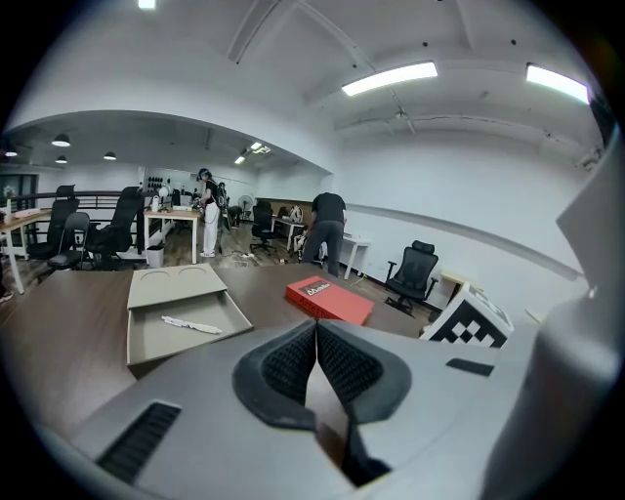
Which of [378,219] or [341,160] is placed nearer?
[378,219]

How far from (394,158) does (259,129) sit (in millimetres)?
2426

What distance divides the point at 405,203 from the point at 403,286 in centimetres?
147.1

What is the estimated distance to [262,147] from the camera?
11.969ft

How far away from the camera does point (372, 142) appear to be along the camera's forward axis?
8.399ft

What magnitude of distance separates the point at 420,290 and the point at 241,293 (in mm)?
2099

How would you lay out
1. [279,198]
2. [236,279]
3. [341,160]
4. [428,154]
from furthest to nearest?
[279,198] → [341,160] → [428,154] → [236,279]

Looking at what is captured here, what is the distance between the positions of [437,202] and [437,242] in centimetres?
65.1

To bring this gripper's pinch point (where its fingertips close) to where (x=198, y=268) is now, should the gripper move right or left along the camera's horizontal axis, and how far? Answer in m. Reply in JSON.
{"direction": "left", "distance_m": 0.361}

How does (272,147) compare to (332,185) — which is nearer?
(272,147)

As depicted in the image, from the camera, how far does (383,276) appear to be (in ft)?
8.784

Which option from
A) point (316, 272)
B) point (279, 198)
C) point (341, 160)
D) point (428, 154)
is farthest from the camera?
point (279, 198)

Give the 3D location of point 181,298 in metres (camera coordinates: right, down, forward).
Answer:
(-0.291, 0.108, 0.251)

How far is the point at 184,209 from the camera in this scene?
1911mm

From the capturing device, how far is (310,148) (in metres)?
2.570

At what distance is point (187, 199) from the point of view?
315.4cm

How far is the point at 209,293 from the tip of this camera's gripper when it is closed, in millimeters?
329

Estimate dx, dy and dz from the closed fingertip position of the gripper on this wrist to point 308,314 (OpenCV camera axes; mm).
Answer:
(-22, 128, 275)

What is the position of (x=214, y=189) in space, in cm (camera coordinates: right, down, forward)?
(-162.1, -97.7, 205.9)

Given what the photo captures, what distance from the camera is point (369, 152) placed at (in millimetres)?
2633

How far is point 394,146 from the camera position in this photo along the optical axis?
227.3cm

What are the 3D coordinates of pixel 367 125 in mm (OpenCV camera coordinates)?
(1101, -2508, 2357)

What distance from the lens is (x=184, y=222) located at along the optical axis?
354.8cm

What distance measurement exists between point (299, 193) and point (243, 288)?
4.166 metres

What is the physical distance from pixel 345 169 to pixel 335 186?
44.5 cm

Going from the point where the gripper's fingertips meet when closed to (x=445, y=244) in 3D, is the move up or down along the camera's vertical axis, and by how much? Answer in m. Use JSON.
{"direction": "up", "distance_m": 0.128}

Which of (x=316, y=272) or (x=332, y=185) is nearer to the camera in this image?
(x=316, y=272)
